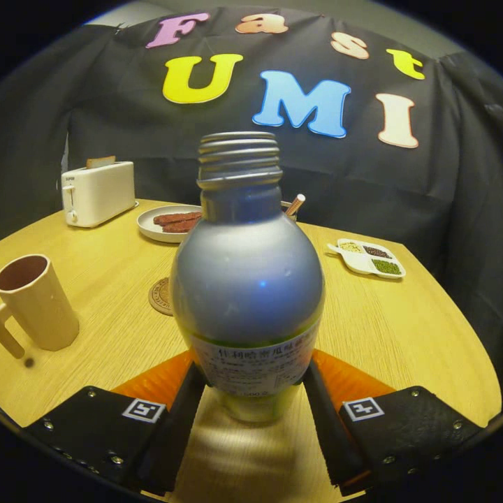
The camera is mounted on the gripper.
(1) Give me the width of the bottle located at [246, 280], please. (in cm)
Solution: Probably around 5.5 cm.
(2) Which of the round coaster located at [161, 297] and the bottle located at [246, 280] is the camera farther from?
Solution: the round coaster
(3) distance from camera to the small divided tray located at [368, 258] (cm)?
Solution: Roughly 45.0 cm from the viewpoint.
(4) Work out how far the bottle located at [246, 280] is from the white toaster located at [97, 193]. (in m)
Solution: Just about 0.584 m.
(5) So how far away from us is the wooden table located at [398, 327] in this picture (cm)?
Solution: Close to 28.2 cm.
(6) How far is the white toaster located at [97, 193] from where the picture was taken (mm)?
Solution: Roughly 449 mm.
